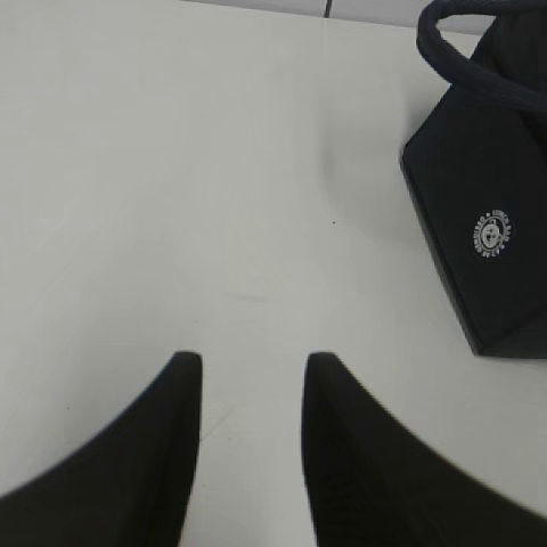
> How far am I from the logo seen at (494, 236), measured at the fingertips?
31cm
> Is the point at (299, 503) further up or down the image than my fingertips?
down
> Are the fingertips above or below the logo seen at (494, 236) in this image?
below
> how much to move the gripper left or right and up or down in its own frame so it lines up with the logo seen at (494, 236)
right by 16cm and down by 5cm
